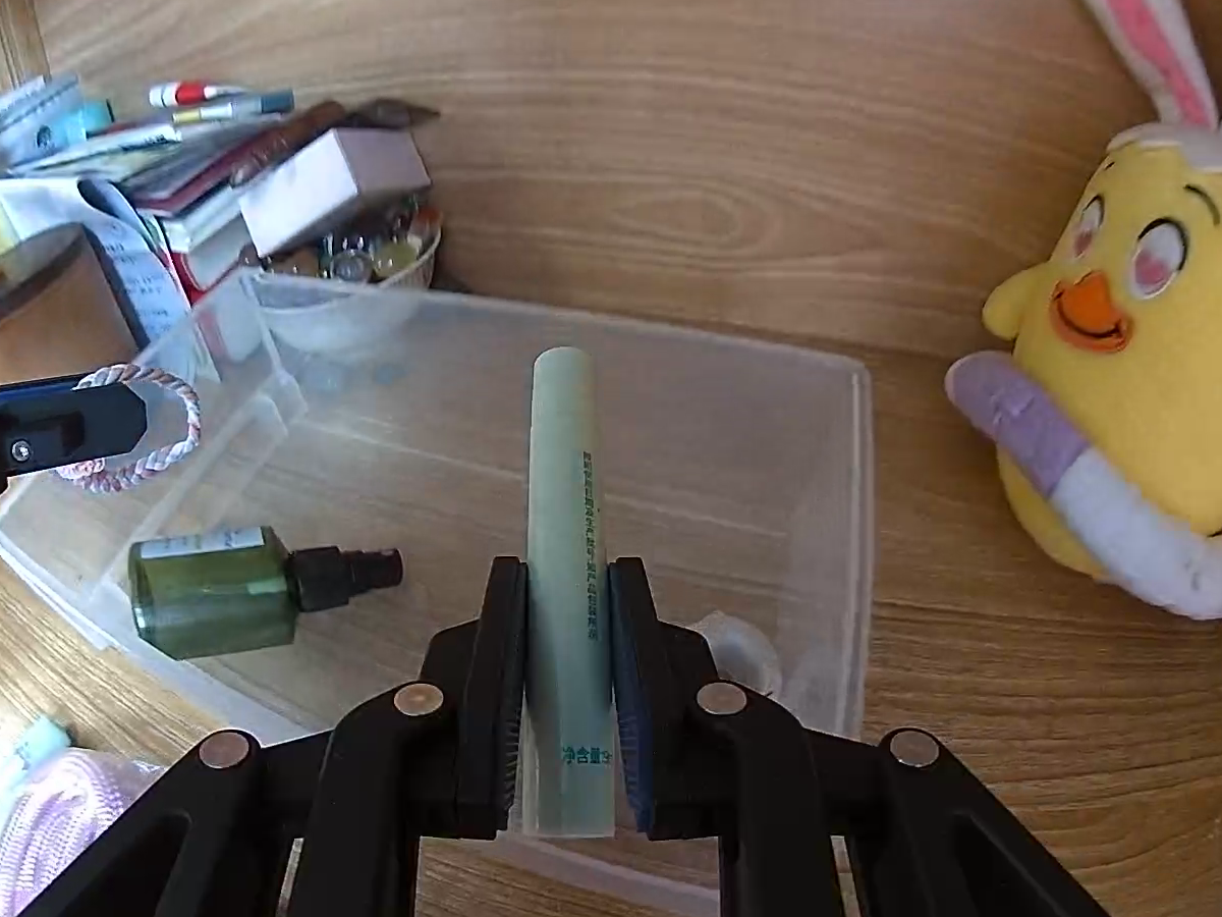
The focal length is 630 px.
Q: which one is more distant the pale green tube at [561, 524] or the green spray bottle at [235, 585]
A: The green spray bottle is deeper.
